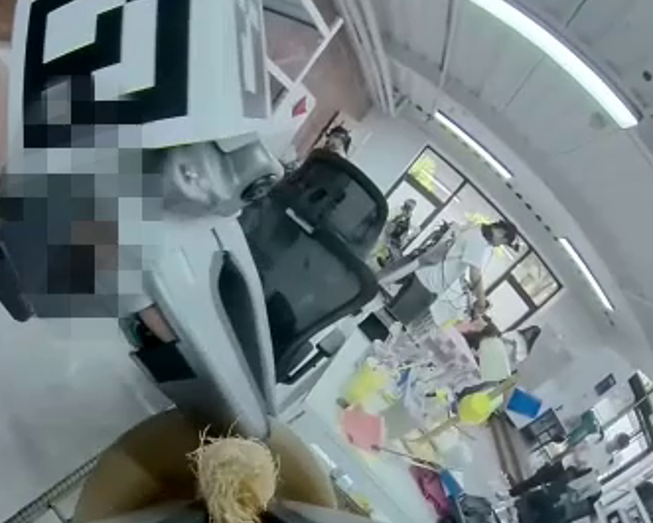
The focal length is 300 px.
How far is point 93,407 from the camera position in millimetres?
767

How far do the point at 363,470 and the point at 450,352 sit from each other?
204.2cm

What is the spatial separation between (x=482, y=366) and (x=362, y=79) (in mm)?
4254

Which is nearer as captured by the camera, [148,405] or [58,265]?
[58,265]

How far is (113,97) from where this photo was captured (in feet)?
0.225

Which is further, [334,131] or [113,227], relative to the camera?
[334,131]

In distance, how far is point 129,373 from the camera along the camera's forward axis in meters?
0.978

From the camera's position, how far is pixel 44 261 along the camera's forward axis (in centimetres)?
7.8

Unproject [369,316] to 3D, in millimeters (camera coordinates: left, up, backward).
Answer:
(-159, -192, -1085)

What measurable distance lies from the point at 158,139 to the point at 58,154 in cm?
3.5

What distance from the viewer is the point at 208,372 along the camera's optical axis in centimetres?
10.3

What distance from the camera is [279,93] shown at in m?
1.962

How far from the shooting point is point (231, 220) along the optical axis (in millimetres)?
148

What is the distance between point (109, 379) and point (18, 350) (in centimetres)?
38.8

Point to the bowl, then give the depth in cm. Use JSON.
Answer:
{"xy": [127, 470], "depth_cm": 9.4}

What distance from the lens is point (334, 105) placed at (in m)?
3.877

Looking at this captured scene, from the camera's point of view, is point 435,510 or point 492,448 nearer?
point 435,510

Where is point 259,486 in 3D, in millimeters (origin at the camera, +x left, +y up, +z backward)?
(15, -60, -64)
